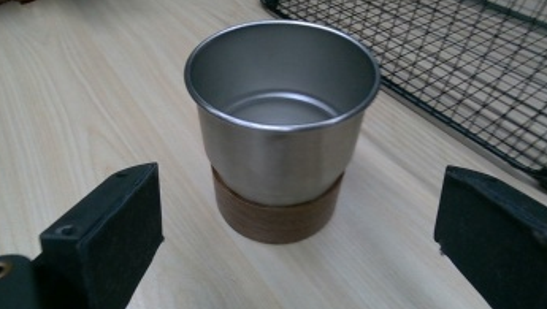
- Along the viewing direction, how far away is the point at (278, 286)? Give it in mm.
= 164
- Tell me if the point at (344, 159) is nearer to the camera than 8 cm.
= no
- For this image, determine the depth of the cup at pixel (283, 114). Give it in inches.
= 7.4
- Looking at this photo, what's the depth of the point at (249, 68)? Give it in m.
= 0.178
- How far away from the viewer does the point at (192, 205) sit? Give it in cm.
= 19.4
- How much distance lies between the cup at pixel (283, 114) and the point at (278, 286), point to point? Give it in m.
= 0.087
